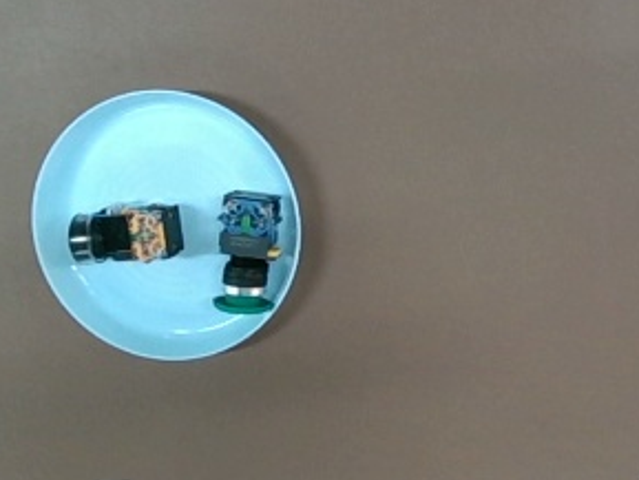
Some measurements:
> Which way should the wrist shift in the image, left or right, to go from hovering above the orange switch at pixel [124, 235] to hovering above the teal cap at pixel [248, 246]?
Right.
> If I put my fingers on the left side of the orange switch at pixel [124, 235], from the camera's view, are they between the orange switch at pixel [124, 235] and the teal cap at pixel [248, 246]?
No.
